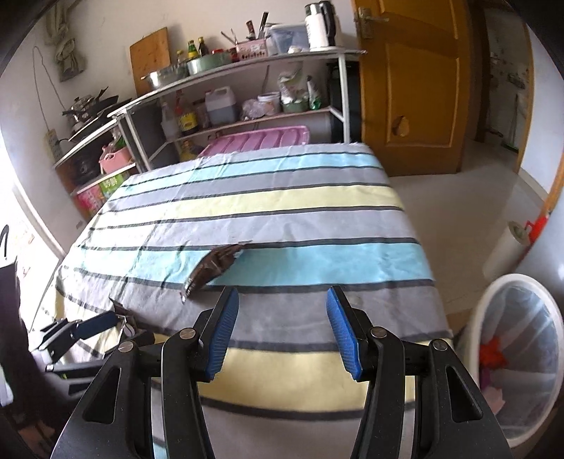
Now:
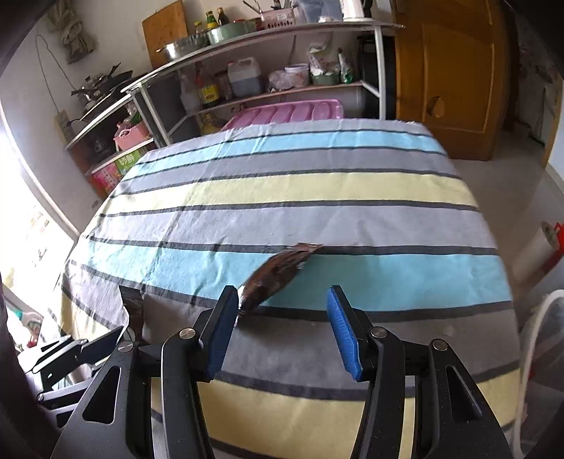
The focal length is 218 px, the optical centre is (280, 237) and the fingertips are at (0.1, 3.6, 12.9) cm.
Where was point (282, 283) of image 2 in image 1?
[223, 268]
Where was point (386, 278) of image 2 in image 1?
[300, 263]
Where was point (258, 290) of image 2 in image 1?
[202, 272]
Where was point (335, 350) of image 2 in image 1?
[258, 312]
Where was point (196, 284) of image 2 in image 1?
[165, 273]
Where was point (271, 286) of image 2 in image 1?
[214, 270]
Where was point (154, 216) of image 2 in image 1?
[136, 228]
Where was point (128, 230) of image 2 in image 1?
[115, 239]
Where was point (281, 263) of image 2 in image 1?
[220, 253]
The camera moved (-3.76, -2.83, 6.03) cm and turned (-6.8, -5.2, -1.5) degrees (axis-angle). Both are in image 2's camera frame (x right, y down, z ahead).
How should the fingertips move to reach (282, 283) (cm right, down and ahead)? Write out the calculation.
In image 1: (223, 268)
Lens distortion: small
Without the rotation = (223, 268) rotated by (6.8, 5.2, 1.5) degrees = (244, 240)
Shift in y = 240 − 283 = -43 px
Pixels from centre = 240 − 237 = 3 px
Depth = (focal length × move down − pixels from centre × move ahead) ÷ shift = (218 × (-2.83) − 3 × 6.03) ÷ (-43) = (-616.94 − 18.09) ÷ (-43) = -635.03 ÷ (-43) = 14.8 cm
Right of the camera = (x − centre x) × depth ÷ focal length = (282 − 280) × 14.8 ÷ 218 = 0.1 cm
Down from the camera = (y − centre y) × depth ÷ focal length = (283 − 237) × 14.8 ÷ 218 = 3.1 cm
From the fingertips = (right, down, depth) − fingertips = (0.1, 3.1, 14.8) − (0.1, 3.6, 12.9) = (0.0, -0.5, 1.9) cm
Is that point where the fingertips would close? no
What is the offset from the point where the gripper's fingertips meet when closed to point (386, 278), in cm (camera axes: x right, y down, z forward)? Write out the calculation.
In image 1: (300, 263)
Lens distortion: too large to triangulate
Depth ≈ 13.8 cm
Right of the camera ≈ 7.5 cm
Down from the camera ≈ 2.9 cm
From the fingertips = (right, down, depth) − fingertips = (7.5, 2.9, 13.8) − (0.1, 3.6, 12.9) = (7.4, -0.7, 0.9) cm
Is that point where the fingertips would close? no
